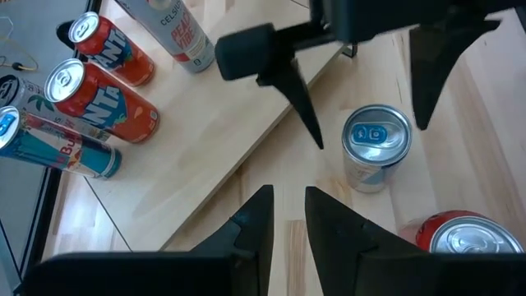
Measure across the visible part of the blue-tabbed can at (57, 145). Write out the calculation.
Actual span ≈ 4.8 cm
Edges: (53, 167), (62, 127)
Span in the image = √((62 − 53)² + (167 − 127)²) = 41 px
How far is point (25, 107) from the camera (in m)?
0.336
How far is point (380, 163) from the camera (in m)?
0.200
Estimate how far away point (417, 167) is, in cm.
31.4
